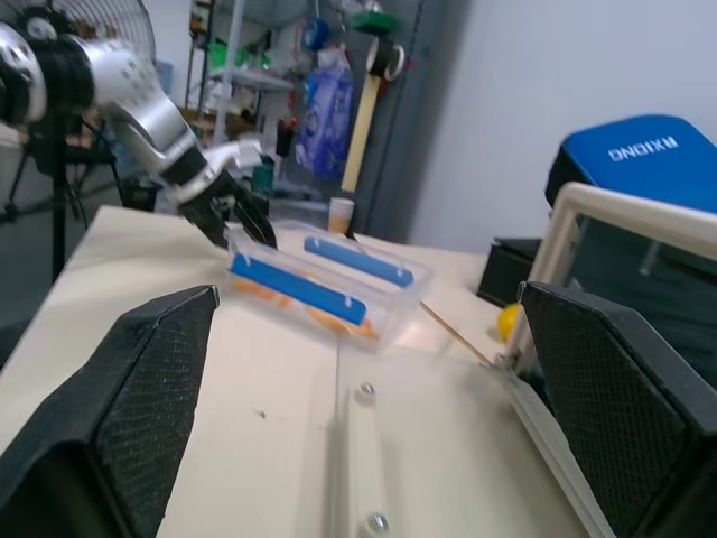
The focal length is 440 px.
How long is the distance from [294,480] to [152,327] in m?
0.209

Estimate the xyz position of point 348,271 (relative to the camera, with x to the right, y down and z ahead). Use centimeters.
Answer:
(-0.5, 0.6, 51.6)

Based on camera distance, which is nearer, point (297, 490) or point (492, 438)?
point (297, 490)

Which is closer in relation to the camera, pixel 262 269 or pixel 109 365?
pixel 109 365

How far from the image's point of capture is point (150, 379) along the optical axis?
6.9cm

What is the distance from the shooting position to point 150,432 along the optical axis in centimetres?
6.7

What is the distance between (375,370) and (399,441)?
0.090 meters

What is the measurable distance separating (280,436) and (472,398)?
0.170 m

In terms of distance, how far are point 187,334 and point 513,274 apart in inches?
22.79

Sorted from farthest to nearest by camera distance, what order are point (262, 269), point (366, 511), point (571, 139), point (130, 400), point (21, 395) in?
1. point (571, 139)
2. point (262, 269)
3. point (21, 395)
4. point (366, 511)
5. point (130, 400)

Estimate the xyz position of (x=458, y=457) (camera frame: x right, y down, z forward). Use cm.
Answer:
(7.0, 12.8, 29.4)

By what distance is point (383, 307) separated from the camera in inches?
15.42

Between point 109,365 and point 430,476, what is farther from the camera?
point 430,476

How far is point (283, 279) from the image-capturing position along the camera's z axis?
0.402 meters

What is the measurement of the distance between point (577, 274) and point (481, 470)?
0.161m

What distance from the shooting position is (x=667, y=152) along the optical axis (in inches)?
23.15

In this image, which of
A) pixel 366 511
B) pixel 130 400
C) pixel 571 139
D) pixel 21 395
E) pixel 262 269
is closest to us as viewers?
pixel 130 400

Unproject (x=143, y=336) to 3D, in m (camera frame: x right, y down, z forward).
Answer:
(-0.033, 0.011, 0.070)

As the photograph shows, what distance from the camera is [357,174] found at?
4.042 ft

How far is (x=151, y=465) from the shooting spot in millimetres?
67

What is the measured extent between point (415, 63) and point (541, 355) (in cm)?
115.2

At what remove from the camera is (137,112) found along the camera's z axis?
0.393 m

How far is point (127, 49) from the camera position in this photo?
38.3 centimetres
